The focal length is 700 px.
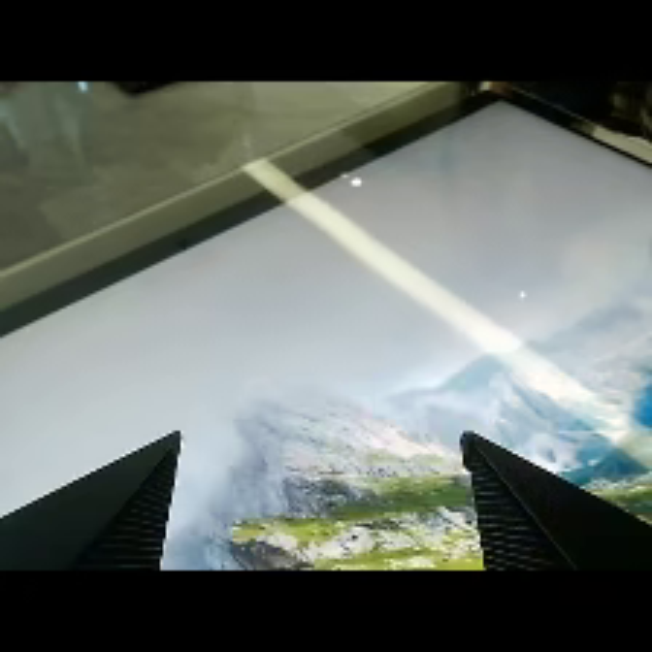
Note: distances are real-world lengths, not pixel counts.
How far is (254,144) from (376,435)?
1.978 ft

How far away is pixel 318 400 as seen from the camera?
0.746 metres

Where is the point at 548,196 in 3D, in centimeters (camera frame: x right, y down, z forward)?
(34.1, -19.8, 97.4)

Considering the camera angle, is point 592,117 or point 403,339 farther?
point 592,117

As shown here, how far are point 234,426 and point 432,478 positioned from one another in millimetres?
210

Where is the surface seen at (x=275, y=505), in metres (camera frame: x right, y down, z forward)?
(-0.027, 0.157, 0.656)

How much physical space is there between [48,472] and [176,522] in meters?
0.157

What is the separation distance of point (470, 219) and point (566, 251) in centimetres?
13.5

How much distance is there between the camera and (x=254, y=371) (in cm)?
78.7

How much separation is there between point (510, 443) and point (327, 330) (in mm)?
250

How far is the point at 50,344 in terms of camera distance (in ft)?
2.768

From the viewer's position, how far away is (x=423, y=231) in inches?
37.13

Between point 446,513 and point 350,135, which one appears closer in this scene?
point 446,513

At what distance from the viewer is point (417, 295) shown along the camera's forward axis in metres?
0.852

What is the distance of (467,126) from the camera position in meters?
1.134

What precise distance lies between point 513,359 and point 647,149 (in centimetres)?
49.1

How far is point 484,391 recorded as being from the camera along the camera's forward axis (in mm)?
737

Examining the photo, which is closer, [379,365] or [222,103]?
[379,365]

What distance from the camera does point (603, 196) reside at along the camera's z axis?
0.963 meters

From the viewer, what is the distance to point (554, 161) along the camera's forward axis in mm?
1035

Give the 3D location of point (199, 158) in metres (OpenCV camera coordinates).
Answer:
(-0.162, -0.278, 1.083)
